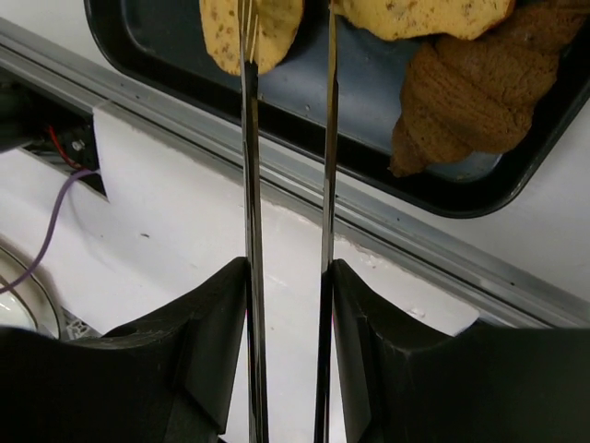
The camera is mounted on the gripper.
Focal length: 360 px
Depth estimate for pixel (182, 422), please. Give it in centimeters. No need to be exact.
Maybe 7 cm.

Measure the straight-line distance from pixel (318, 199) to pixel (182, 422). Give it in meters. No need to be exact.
Somewhere around 0.26 m.

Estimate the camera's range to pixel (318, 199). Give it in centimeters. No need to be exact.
Pixel (318, 199) sits about 32 cm away.

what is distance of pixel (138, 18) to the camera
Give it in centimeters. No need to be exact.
Somewhere near 29 cm.

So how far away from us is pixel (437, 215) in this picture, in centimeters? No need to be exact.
Maybe 24 cm.

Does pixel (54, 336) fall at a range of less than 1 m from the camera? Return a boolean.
True

